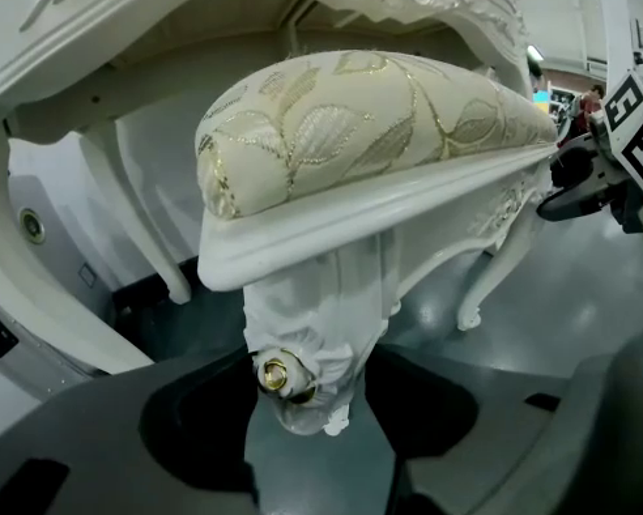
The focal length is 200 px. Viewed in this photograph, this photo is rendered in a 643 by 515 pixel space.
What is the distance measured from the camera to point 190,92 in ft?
1.013

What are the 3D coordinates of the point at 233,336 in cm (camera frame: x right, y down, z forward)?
(-22.0, 20.1, 45.2)

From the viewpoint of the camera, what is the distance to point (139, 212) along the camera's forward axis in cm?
35.4

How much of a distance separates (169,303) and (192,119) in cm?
54.9

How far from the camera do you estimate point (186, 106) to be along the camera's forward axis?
327 millimetres

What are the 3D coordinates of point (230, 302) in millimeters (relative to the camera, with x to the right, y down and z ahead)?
(-261, 132, 531)

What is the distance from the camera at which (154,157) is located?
1.185ft

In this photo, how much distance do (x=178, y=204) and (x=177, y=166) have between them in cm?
10.6

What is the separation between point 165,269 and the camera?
440 millimetres

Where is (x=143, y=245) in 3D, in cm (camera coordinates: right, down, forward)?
(-43.5, -2.7, 37.8)

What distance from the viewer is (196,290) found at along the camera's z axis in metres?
0.570

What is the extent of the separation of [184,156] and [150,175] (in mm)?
104

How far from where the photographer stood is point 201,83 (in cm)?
30.7

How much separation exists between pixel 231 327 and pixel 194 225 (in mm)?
314

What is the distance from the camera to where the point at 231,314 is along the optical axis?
1.640 feet

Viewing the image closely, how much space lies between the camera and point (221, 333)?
1.499 feet
